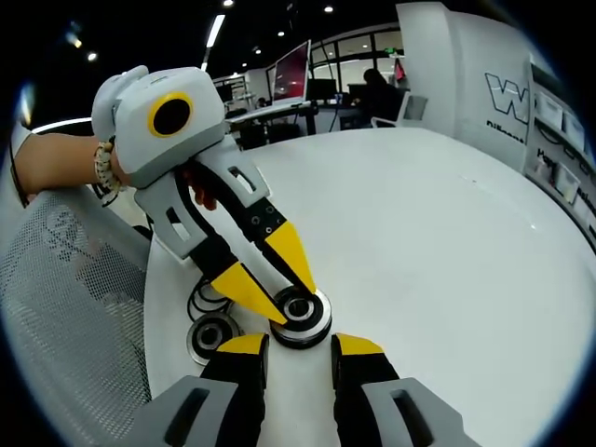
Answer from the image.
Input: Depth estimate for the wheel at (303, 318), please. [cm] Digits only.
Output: 11.7
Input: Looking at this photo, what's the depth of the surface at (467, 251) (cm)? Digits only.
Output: 16.1
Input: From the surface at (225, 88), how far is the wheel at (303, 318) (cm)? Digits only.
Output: 354.0
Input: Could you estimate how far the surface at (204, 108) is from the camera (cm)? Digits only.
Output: 8.7
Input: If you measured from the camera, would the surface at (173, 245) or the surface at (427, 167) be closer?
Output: surface at (173, 245)
